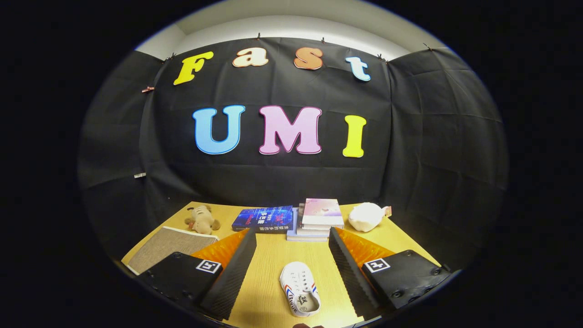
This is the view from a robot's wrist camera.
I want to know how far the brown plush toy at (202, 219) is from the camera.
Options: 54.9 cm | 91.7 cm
54.9 cm
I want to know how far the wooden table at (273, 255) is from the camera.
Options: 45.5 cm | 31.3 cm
45.5 cm
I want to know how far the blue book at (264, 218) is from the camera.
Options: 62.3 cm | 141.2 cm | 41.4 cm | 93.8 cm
62.3 cm
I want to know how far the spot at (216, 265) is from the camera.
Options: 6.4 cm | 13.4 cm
6.4 cm
